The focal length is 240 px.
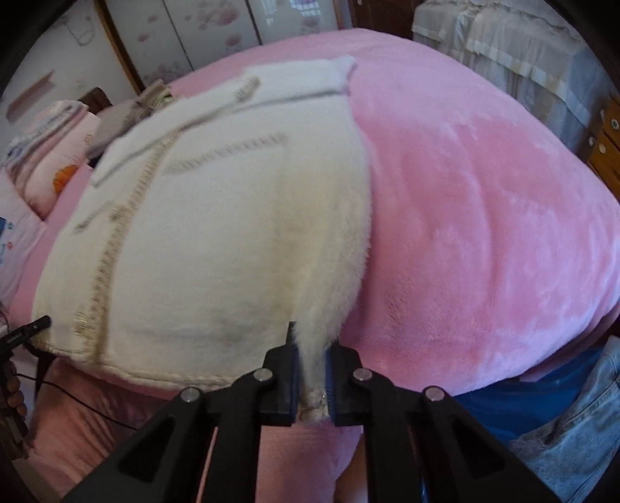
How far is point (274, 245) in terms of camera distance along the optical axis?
5.66 inches

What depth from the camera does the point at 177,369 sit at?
0.126 metres

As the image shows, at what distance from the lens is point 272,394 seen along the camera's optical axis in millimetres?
71

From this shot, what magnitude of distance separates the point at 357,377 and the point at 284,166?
0.523 ft

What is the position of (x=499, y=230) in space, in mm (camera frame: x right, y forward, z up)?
(126, 120, 24)

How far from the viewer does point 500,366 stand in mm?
102

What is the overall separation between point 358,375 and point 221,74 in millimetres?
919

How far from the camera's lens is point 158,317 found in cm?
13.8

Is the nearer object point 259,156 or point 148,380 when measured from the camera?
point 148,380

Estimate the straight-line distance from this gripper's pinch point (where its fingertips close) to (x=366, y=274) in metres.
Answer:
0.044

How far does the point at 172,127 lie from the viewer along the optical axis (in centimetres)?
30.7

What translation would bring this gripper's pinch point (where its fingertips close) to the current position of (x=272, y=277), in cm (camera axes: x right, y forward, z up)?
(-2.3, 0.7, 3.0)

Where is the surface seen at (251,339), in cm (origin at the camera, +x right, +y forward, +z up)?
(-3.3, 12.6, -4.1)

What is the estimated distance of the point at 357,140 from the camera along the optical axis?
181mm

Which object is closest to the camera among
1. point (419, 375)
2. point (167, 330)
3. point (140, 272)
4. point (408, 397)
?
point (408, 397)

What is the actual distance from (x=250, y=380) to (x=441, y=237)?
12.8 centimetres

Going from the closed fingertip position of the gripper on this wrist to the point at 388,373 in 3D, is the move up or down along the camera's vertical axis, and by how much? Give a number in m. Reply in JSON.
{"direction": "down", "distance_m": 0.020}

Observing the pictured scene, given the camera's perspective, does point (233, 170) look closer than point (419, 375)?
No

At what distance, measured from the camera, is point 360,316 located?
4.79 inches

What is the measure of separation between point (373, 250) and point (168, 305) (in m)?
0.139

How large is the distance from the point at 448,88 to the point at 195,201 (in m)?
0.371

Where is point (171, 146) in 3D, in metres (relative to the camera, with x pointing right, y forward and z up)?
(-0.196, 0.261, 0.169)

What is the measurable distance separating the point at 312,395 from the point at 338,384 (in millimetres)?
28

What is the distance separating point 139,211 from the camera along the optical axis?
0.638 feet

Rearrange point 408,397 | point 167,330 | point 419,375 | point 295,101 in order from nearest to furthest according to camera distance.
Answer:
point 408,397 → point 419,375 → point 167,330 → point 295,101

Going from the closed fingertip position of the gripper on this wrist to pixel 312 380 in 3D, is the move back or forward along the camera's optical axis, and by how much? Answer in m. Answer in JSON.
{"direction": "back", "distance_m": 0.031}

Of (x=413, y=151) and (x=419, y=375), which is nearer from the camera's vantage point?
(x=419, y=375)
